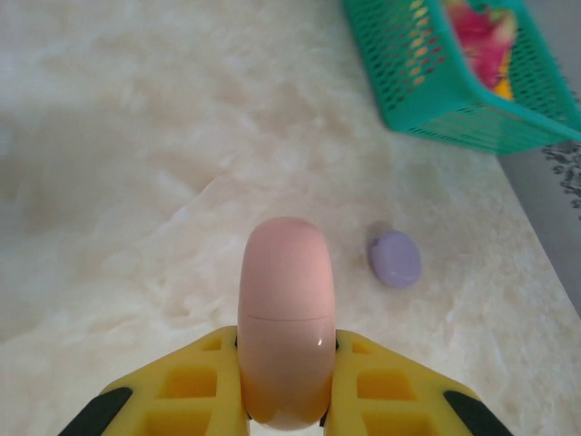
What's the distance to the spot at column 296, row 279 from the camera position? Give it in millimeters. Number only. 74
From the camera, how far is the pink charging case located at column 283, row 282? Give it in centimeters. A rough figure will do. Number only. 7
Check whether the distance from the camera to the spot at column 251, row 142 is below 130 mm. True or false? false
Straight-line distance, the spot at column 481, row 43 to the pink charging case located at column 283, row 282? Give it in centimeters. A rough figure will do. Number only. 43
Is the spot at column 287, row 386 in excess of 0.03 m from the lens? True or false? true
